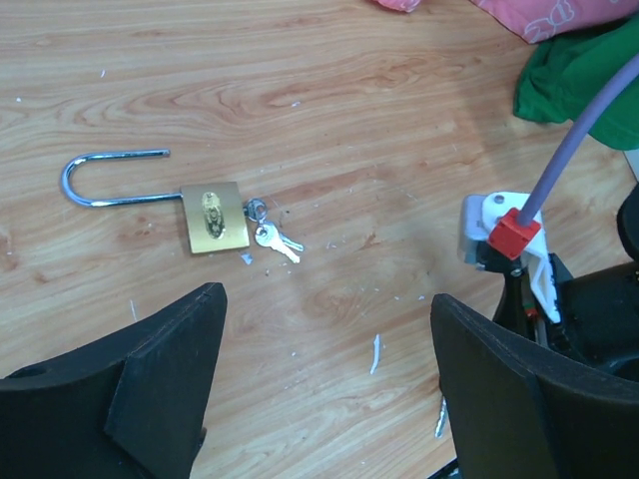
The camera sees the surface at 369,152 at a depth of 42.7 centimeters.
Comparing the surface at 415,75 and the surface at 380,310, the more distant object is the surface at 415,75.
The distance from the camera to the surface at 550,335 comes out to 26.0 centimeters.
The surface at 274,265 appears at a camera distance of 36.0 centimeters.
From the lens, the surface at 48,284 is about 30.0 centimeters away.
From the lens, the surface at 54,261 is about 30.5 centimeters away.
From the surface at 369,152 to the surface at 48,284 it is 29.4 centimeters.
